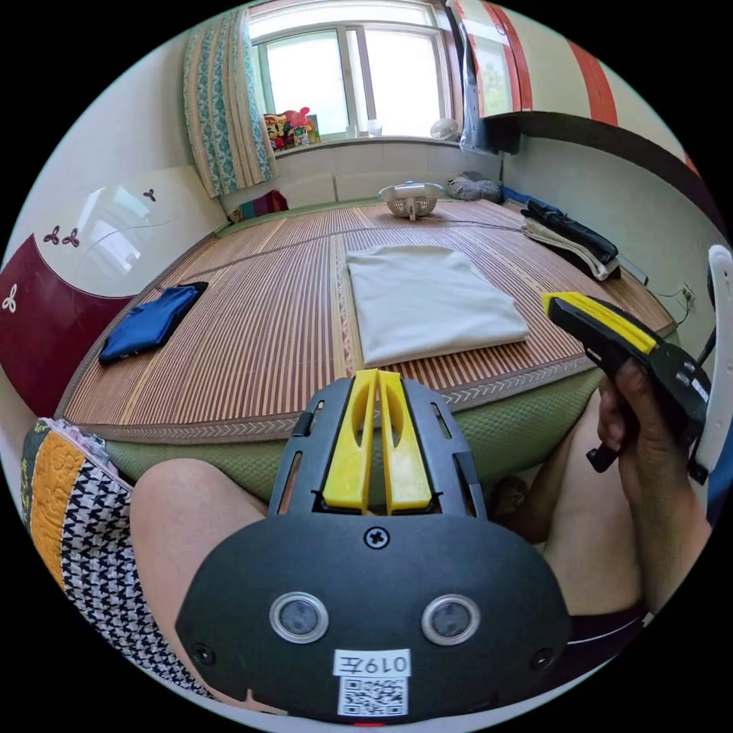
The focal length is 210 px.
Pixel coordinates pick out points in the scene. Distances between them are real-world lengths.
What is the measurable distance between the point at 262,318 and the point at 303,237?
0.57 metres

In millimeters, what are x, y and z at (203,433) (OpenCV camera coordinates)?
(-239, 88, 243)

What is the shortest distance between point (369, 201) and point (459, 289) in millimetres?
1442

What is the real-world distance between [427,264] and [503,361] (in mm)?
278

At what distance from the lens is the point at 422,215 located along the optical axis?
34.41 inches

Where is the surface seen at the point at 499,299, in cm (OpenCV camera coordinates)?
(22.5, -12.6, 32.3)

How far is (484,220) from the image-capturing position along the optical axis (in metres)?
0.80

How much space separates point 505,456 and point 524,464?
0.231 ft

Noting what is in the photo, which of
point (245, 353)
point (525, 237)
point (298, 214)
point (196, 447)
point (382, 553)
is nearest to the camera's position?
point (382, 553)

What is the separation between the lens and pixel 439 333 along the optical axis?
305 mm

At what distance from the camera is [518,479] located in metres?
0.53

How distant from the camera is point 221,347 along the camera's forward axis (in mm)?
349

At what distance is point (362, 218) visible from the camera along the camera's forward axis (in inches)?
34.73

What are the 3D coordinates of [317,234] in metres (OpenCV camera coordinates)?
(-0.214, -0.545, 0.738)

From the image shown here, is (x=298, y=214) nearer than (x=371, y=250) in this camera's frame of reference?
No

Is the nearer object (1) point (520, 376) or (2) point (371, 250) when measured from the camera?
(1) point (520, 376)

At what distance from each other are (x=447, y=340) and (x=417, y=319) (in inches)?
2.62

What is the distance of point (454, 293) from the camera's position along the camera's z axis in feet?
1.19

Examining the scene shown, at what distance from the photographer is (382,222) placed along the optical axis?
804 millimetres

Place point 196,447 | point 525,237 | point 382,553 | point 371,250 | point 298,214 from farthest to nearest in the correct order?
point 298,214
point 525,237
point 371,250
point 196,447
point 382,553

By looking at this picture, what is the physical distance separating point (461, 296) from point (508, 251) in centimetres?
40.8

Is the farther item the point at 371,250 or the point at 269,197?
the point at 269,197

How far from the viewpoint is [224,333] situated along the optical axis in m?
0.38
